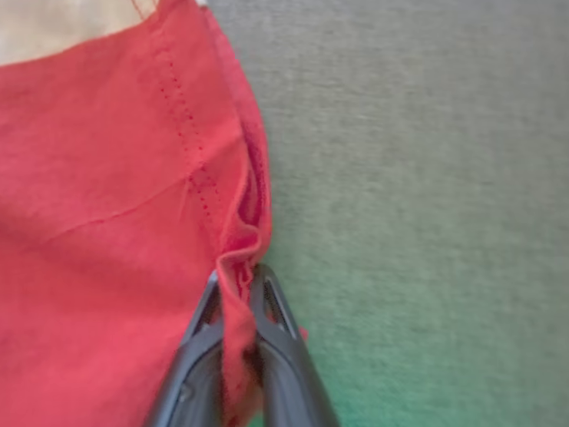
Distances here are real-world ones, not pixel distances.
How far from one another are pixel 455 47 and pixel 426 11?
0.67 inches

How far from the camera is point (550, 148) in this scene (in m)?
0.12

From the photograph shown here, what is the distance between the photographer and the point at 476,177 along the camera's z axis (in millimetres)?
121

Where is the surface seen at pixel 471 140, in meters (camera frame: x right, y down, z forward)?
(0.056, -0.022, 0.125)

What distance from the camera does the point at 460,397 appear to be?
104 millimetres

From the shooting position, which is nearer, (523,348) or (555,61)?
(523,348)

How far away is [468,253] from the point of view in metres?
0.12

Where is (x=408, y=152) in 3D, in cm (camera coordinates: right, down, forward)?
(3.7, -1.8, 12.4)

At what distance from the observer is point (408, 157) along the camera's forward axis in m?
0.12

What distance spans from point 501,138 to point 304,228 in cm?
6.6

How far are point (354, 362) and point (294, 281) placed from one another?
28 millimetres

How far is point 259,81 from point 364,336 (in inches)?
3.48

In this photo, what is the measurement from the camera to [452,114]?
12.8 cm

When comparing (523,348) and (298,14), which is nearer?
(523,348)

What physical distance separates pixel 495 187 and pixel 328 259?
0.176 feet

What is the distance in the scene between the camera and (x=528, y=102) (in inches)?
5.07

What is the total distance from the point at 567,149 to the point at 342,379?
0.10 meters

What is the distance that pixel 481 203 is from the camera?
11.9cm

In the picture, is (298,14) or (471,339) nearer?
(471,339)

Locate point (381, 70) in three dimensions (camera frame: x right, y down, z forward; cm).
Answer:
(3.1, -4.7, 13.3)

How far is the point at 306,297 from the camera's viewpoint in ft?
0.36
